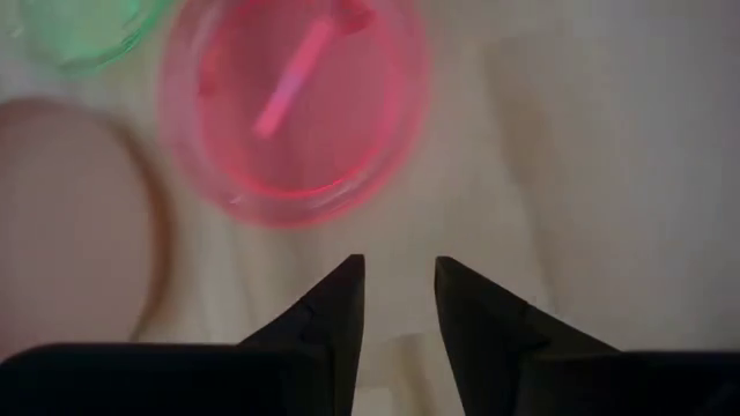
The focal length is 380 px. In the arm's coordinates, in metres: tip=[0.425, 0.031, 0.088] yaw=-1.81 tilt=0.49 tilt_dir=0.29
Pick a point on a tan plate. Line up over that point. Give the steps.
Tan plate: pixel (78, 250)
Spot straight below the gripper: (437, 258)
Gap right in the image: about -0.235 m
Gap up in the image: about 0.002 m
Image right, in the arm's axes = (cos(yaw), sin(yaw)) = (cos(-1.81), sin(-1.81)) = (-0.237, -0.972)
Image up, in the arm's axes = (-sin(yaw), cos(yaw)) = (0.972, -0.237)
Move = gap right * image right + gap up * image up = -0.235 * (-0.237, -0.972) + 0.002 * (0.972, -0.237) = (0.058, 0.228) m
New position = tip + move = (0.425, 0.031) + (0.058, 0.228) = (0.483, 0.259) m
Distance to move = sqrt(0.058^2 + 0.228^2) = 0.235 m
Lined up to begin with (within 0.02 m)? 0.235 >= 0.02, so no
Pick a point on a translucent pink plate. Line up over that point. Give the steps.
Translucent pink plate: pixel (294, 84)
Spot straight below the gripper: (437, 258)
Gap right in the image: about -0.079 m
Gap up in the image: about 0.098 m
Image right, in the arm's axes = (cos(yaw), sin(yaw)) = (cos(-1.81), sin(-1.81)) = (-0.237, -0.972)
Image up, in the arm's axes = (-sin(yaw), cos(yaw)) = (0.972, -0.237)
Move = gap right * image right + gap up * image up = -0.079 * (-0.237, -0.972) + 0.098 * (0.972, -0.237) = (0.114, 0.054) m
New position = tip + move = (0.425, 0.031) + (0.114, 0.054) = (0.539, 0.085) m
Distance to move = sqrt(0.114^2 + 0.054^2) = 0.126 m
Lined up to begin with (within 0.02 m)? 0.126 >= 0.02, so no
